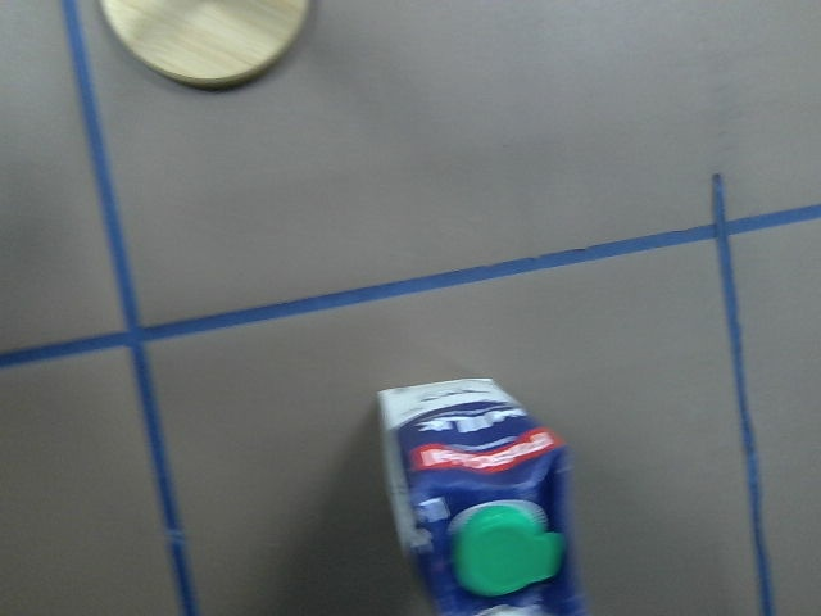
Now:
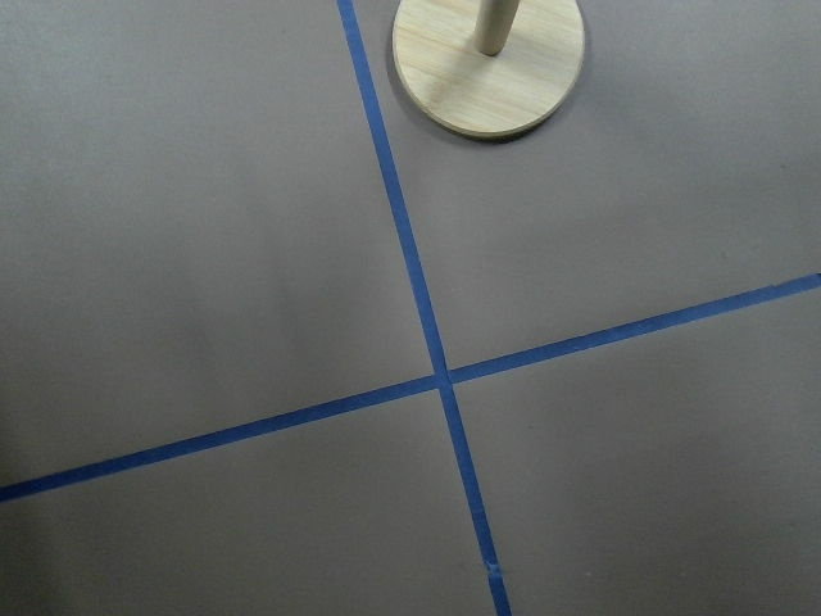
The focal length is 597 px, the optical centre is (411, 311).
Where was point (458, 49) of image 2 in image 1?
out of view
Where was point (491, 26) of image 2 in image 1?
out of view
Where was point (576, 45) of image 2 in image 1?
out of view
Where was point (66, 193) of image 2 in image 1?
out of view
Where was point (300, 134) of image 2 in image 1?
out of view
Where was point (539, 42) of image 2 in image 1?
out of view
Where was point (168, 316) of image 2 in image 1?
out of view
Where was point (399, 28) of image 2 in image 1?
out of view
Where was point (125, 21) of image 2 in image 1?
out of view
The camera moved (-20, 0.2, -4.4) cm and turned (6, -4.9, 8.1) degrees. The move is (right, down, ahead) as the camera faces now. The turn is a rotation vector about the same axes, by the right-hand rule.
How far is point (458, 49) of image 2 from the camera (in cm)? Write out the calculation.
Match in image 1: out of view, so can't triangulate
Estimated depth ≈ 39.4 cm
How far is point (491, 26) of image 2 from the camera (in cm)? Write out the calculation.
Match in image 1: out of view, so can't triangulate
Estimated depth ≈ 35.3 cm
